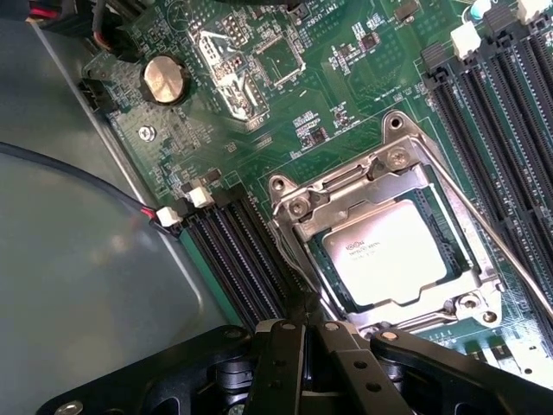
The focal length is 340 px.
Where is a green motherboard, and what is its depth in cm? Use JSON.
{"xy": [285, 137], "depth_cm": 15.1}
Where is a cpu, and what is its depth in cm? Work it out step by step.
Location: (389, 252)
Edges: (342, 281), (431, 236)
Span in pixels = sqrt((431 - 342)**2 + (281 - 236)**2) = 100 px
Physical span ~ 4.3 cm
Distance from the camera = focal length * physical span / span in pixels = 340 * 4.3 / 100 = 14.6 cm
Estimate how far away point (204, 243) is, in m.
0.171
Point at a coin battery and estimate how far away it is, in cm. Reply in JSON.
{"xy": [165, 79], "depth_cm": 15.2}
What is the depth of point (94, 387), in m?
0.077
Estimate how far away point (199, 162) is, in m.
0.165
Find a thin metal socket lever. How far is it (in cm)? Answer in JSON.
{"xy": [493, 233], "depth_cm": 13.3}
